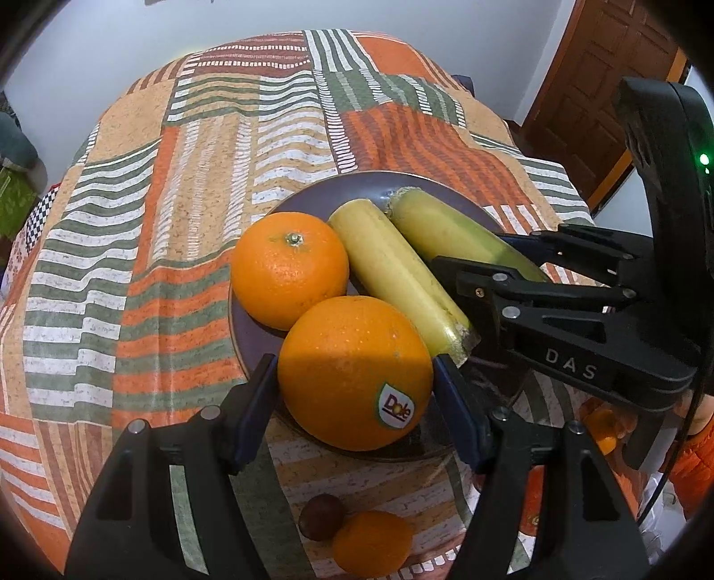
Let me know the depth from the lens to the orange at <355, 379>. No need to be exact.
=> 0.08m.
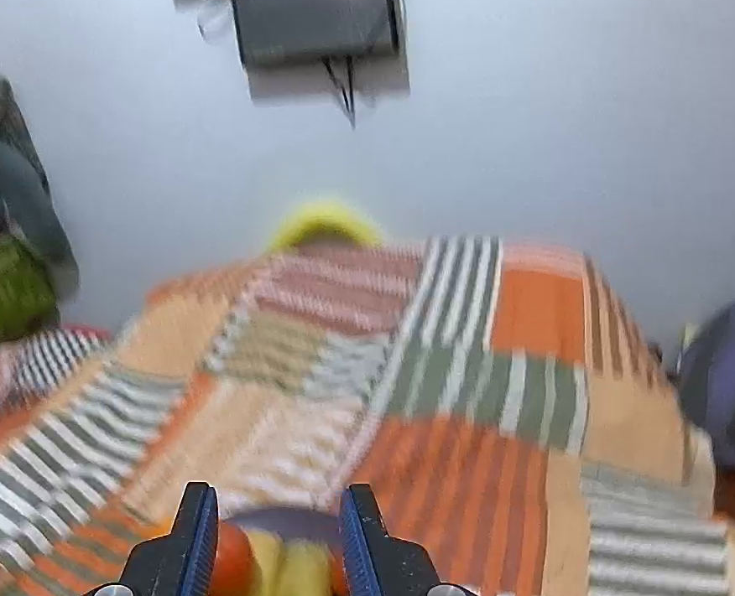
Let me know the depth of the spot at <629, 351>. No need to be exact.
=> 0.56m.
